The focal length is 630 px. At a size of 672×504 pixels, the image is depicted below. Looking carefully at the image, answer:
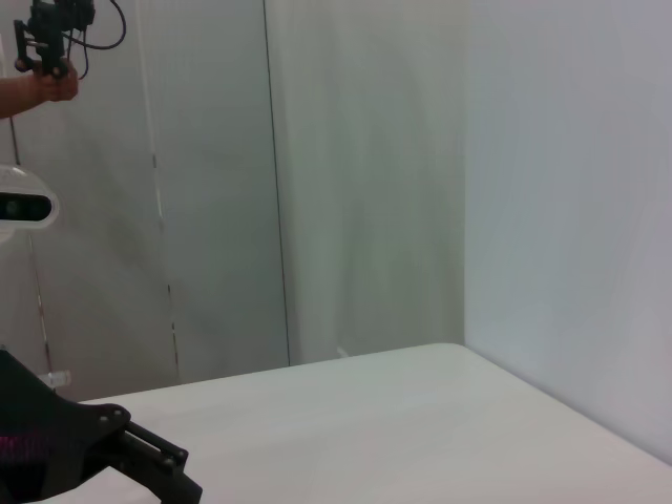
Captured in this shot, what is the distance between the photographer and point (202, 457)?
566 millimetres

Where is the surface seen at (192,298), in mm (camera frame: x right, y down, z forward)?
(-505, 151, 2137)

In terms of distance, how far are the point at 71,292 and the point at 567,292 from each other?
5.771 feet

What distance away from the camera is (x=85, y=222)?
2.010 m

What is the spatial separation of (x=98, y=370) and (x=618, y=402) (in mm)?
1841

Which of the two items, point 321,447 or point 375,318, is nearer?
point 321,447

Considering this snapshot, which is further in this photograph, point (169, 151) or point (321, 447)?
point (169, 151)

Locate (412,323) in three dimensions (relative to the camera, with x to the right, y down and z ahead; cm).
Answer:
(13.8, 14.0, 126.8)

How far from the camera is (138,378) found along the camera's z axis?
212.7 cm

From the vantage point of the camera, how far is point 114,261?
2.052 metres

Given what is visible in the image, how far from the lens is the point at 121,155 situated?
2010 millimetres

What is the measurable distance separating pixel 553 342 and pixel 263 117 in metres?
1.609

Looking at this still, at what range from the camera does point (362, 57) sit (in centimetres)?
139.0

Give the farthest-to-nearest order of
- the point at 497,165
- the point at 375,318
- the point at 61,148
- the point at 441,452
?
the point at 61,148 > the point at 375,318 > the point at 497,165 > the point at 441,452

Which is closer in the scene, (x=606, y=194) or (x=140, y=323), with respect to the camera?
(x=606, y=194)

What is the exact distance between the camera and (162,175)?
6.734ft

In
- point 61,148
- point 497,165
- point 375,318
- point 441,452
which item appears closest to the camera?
point 441,452

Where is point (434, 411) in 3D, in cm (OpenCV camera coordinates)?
(9.3, 16.2, 65.4)

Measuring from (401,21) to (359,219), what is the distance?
44.8 centimetres

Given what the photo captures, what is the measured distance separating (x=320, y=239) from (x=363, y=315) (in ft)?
1.088

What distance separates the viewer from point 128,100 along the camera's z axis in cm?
199.4

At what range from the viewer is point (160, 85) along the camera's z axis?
201.3cm

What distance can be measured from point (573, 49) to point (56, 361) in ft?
6.259
